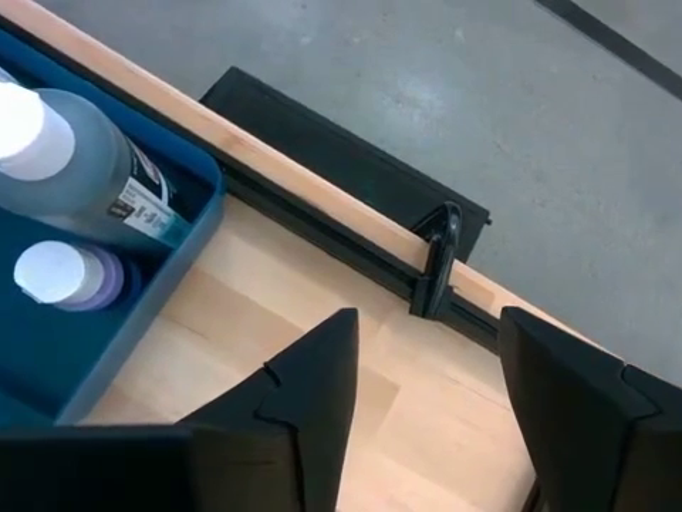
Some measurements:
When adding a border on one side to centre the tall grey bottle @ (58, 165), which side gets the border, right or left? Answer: left
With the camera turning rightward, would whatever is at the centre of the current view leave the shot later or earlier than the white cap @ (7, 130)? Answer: later
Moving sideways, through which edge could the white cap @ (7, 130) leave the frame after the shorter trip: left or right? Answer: left
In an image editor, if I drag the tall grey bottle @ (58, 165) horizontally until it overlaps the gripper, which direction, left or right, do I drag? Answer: right
